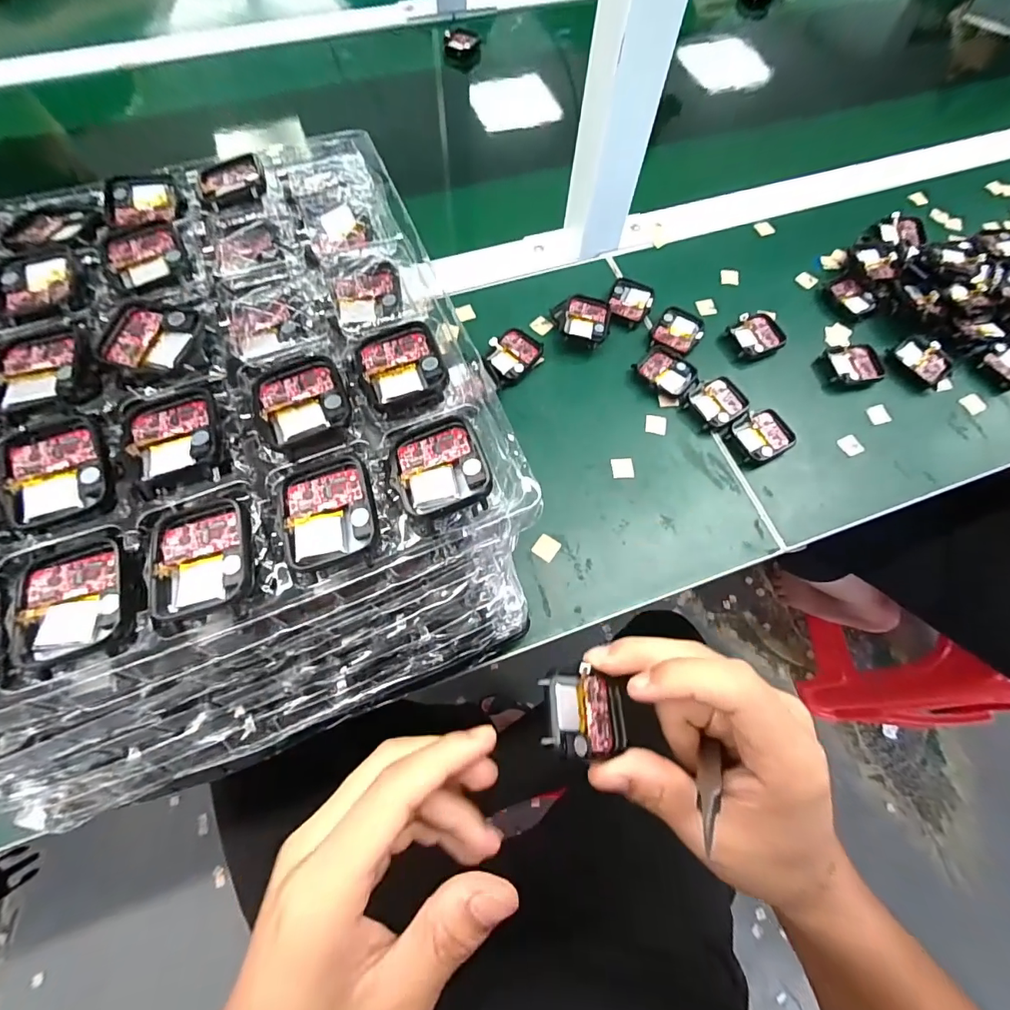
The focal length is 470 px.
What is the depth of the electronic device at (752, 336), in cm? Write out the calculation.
Edges: (737, 355), (783, 331)
True span ≈ 4.4 cm
Span in the image = √((783 - 737)² + (355 - 331)²) = 52 px
Distance = focal length × true span / span in the image = 470 × 4.4 / 52 = 39.8 cm
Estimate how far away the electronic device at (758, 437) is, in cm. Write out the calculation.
Edges: (744, 462), (794, 433)
True span ≈ 4.4 cm
Span in the image = √((794 - 744)² + (462 - 433)²) = 58 px
Distance = focal length × true span / span in the image = 470 × 4.4 / 58 = 35.7 cm
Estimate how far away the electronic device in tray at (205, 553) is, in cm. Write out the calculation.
Edges: (198, 508), (198, 613)
True span ≈ 4.0 cm
Span in the image = 613 - 508 = 105 px
Distance = focal length × true span / span in the image = 470 × 4.0 / 105 = 17.9 cm
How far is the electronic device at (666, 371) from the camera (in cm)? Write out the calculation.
Edges: (645, 355), (689, 391)
True span ≈ 4.6 cm
Span in the image = √((689 - 645)² + (391 - 355)²) = 57 px
Distance = focal length × true span / span in the image = 470 × 4.6 / 57 = 37.9 cm
